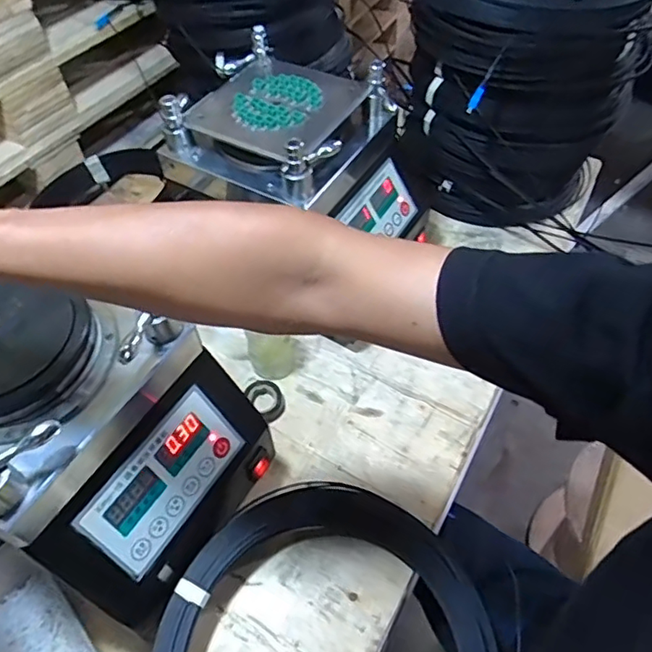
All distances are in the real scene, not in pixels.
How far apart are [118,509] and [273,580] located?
201 millimetres

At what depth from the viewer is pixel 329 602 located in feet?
1.89

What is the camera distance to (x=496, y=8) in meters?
0.64

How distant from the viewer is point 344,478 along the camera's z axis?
2.147 ft

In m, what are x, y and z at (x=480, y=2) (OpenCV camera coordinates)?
(0.187, -0.391, 0.643)

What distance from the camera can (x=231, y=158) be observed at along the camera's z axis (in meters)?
0.63

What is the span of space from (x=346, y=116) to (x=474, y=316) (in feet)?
1.54

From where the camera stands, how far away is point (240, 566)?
59.8cm

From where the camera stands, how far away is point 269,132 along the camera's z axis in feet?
1.97

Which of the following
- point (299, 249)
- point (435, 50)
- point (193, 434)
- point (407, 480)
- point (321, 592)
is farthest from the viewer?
point (435, 50)

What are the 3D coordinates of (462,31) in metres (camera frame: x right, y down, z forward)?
(0.174, -0.375, 0.677)

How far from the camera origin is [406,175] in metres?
0.91

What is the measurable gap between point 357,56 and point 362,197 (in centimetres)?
131.7

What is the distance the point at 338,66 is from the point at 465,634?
89.1 centimetres

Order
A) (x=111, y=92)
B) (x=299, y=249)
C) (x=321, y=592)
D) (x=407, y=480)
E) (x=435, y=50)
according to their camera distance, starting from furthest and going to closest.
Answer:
(x=111, y=92), (x=435, y=50), (x=407, y=480), (x=321, y=592), (x=299, y=249)

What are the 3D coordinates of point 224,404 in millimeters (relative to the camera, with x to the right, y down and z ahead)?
(-103, 79, 554)

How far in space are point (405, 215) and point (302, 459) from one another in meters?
0.35

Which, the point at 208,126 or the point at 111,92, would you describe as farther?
the point at 111,92

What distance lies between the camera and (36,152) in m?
0.93

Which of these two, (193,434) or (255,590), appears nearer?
(193,434)

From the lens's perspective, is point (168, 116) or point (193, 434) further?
point (168, 116)

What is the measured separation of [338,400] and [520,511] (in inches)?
34.16

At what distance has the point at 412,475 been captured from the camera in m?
0.66
